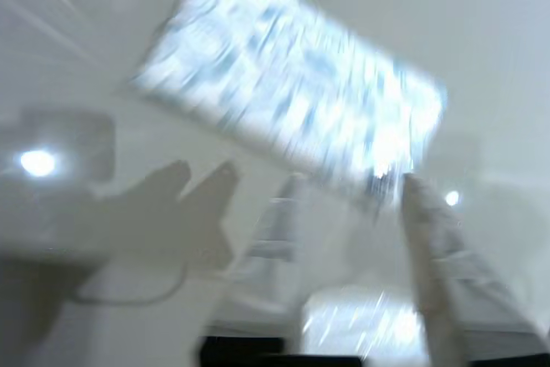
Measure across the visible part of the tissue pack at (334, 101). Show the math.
Real span ≈ 29.7 cm
Edges: (168, 21), (428, 146)
Apparent span = √((428 − 168)² + (146 − 21)²) = 288 px
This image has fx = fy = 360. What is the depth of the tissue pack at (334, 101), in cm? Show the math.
Depth = focal length × real span ÷ apparent span = 360 × 29.7 ÷ 288 = 37.1 cm
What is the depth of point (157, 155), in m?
0.343
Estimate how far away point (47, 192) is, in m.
0.321
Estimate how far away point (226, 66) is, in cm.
34.8
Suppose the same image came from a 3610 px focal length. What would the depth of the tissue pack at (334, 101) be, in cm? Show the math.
Depth = focal length × real span ÷ apparent span = 3610 × 29.7 ÷ 288 = 372.3 cm
